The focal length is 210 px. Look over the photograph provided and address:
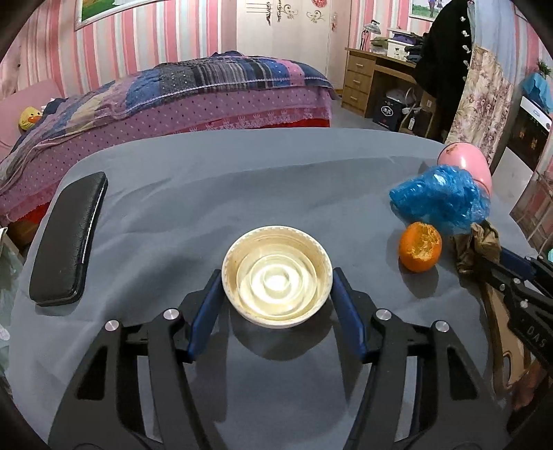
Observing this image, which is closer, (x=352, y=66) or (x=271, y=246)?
(x=271, y=246)

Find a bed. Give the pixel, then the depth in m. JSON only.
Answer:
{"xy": [173, 93], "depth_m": 0.688}

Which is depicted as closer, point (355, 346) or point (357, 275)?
point (355, 346)

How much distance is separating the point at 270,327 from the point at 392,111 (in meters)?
2.255

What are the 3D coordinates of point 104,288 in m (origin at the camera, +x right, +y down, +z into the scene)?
(-0.124, 0.050, 0.112)

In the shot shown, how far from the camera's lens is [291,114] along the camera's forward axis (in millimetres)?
1006

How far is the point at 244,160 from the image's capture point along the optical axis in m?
0.206

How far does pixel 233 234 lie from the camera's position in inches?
6.05

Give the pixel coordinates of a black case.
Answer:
(69, 239)

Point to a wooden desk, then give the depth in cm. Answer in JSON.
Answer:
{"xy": [377, 80], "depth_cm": 164.4}

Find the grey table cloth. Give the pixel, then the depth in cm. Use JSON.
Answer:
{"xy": [194, 194], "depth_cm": 17.4}

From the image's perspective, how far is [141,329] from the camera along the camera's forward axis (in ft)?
0.206

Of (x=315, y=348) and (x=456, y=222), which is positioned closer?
(x=315, y=348)

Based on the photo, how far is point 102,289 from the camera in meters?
0.111

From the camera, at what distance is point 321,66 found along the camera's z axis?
7.256 feet

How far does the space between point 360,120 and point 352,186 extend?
207.6 centimetres

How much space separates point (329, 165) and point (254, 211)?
3.67 inches

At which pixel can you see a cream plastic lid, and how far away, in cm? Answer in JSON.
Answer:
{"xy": [277, 275], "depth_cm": 11.4}

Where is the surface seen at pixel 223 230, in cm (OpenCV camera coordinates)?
(-3.9, 0.7, 15.5)

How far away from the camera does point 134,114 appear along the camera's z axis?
0.644 meters

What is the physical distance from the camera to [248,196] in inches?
6.94

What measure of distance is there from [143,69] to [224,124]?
212.7 centimetres
